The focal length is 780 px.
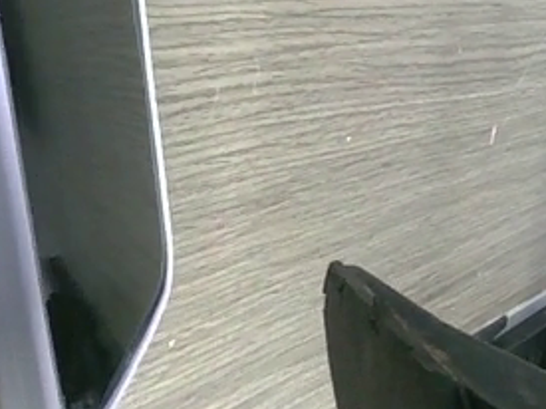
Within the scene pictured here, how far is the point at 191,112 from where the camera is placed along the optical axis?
0.670 feet

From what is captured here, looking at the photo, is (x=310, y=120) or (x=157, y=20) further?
(x=310, y=120)

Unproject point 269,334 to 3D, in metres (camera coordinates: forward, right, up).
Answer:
(0.254, -0.002, -0.042)

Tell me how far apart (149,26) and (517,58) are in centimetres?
21.4

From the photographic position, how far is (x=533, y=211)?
40.5 centimetres

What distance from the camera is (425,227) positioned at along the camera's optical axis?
321 millimetres

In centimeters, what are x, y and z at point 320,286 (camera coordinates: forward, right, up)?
(27.0, 1.6, -2.8)

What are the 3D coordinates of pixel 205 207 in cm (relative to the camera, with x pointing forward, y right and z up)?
(21.6, -1.9, -0.1)

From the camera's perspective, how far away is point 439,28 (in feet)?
0.967

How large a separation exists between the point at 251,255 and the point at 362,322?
0.369 ft

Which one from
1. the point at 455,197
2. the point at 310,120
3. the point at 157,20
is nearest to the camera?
the point at 157,20

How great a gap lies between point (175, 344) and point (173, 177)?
0.160 ft

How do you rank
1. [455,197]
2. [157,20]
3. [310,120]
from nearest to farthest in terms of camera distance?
[157,20] → [310,120] → [455,197]

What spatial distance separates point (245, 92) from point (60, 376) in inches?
4.46

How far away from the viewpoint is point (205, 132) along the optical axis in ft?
0.689

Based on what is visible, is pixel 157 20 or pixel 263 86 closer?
pixel 157 20

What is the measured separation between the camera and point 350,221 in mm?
276

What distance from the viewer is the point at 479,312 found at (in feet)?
1.257

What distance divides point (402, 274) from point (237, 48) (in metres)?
0.137

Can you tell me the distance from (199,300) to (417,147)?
0.119 metres

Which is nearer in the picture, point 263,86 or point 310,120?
point 263,86

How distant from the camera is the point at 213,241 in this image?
222 mm

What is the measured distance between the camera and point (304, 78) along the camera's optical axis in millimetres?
238
